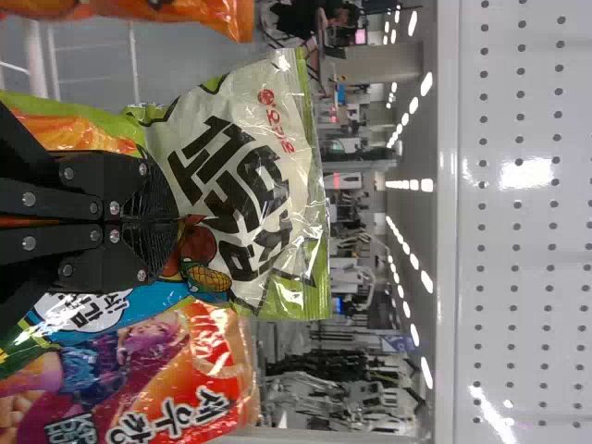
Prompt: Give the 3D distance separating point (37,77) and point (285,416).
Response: about 129.0in

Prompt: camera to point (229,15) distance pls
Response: about 10.8in

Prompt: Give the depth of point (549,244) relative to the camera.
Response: about 10.6in

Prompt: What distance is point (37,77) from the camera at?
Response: about 12.4in

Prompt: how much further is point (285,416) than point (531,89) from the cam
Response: about 110.4in

